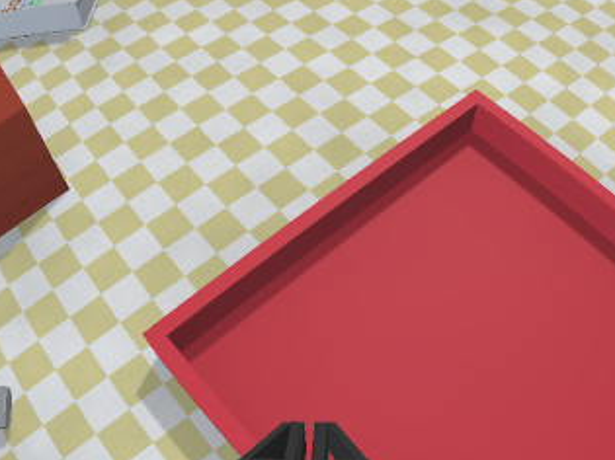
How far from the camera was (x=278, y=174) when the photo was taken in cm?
23.2

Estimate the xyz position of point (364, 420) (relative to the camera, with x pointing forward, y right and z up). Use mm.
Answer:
(178, 16, -57)

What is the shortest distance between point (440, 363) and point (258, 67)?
15.2 centimetres

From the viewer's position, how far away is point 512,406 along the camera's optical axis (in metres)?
0.177

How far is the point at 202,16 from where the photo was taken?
0.944 feet

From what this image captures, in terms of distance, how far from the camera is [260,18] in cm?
28.5

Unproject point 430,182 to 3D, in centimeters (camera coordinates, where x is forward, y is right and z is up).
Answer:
(22.4, 4.5, 1.8)

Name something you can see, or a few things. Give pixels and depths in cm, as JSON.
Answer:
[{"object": "tray", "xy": [492, 363], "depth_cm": 18.5}]

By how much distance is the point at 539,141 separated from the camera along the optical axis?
214 millimetres

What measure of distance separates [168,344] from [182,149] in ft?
0.302

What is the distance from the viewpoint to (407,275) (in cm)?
20.4

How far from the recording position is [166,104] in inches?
10.06

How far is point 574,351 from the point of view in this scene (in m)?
0.185
